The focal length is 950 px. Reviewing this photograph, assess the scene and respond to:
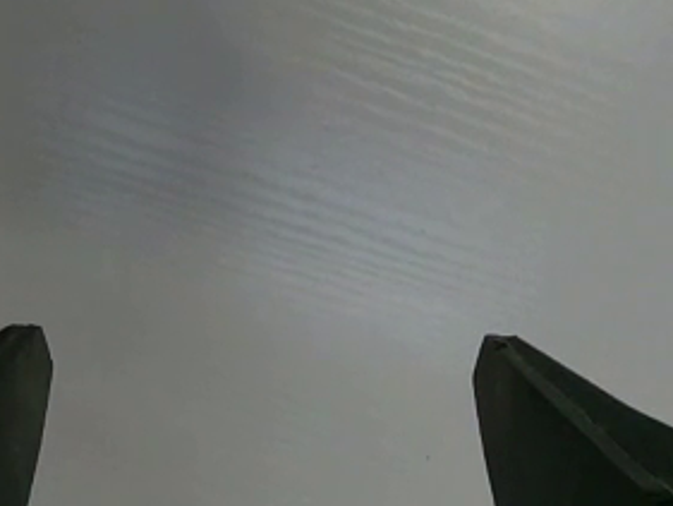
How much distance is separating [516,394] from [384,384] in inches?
6.05

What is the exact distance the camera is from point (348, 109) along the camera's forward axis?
0.24 m

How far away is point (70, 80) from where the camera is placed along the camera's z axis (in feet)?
0.74

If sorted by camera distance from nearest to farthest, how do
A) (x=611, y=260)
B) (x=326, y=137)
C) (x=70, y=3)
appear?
(x=70, y=3)
(x=326, y=137)
(x=611, y=260)

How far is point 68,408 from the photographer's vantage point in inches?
10.75

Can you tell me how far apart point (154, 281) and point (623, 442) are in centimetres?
17.5

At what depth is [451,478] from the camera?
0.30 metres

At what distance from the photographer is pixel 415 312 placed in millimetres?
268

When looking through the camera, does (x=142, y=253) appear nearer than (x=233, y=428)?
Yes

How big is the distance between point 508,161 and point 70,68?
0.373ft

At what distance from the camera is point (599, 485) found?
9.6cm

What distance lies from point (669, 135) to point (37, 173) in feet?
0.54

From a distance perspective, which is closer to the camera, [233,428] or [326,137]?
[326,137]

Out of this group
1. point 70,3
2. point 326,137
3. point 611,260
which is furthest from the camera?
point 611,260

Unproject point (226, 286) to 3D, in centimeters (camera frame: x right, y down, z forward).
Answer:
(-3.0, 0.9, 25.8)

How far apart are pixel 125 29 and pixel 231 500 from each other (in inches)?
5.94

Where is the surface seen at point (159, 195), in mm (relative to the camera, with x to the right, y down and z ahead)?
(-46, -15, 243)

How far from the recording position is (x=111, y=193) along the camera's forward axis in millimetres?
241

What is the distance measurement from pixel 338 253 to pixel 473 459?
8.6cm

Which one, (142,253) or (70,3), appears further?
(142,253)

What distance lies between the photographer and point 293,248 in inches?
10.01

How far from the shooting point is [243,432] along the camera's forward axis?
0.28 m

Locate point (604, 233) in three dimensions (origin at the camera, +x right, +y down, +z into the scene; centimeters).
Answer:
(7.3, -0.5, 26.2)
